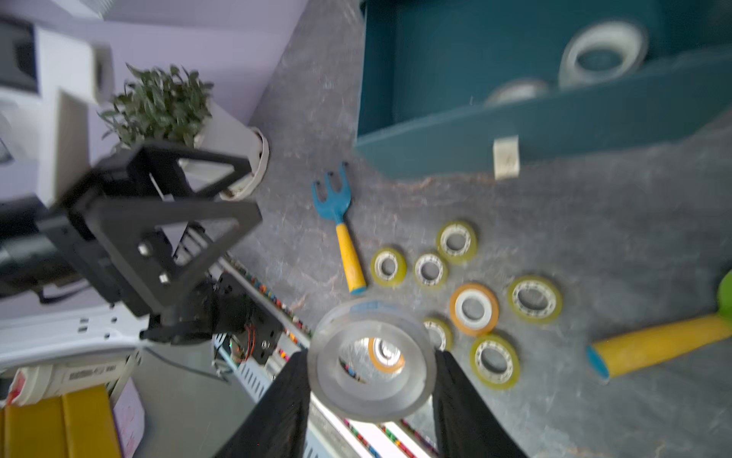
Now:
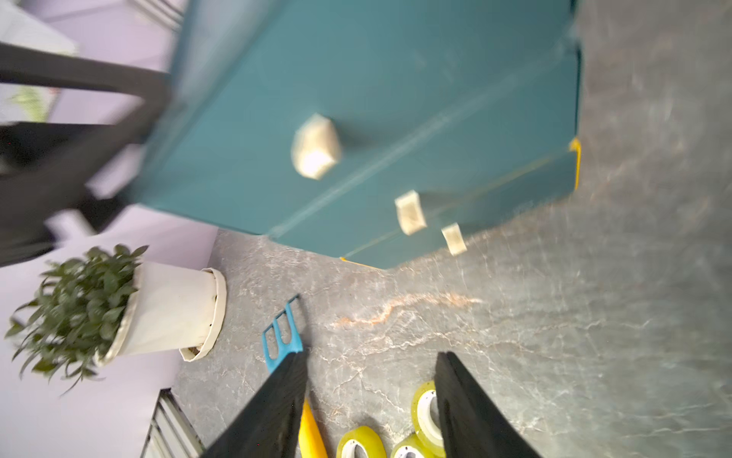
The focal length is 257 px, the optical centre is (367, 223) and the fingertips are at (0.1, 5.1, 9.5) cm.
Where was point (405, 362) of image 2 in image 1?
[434, 214]
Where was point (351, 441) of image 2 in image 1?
[385, 252]
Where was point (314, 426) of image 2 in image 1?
[351, 245]
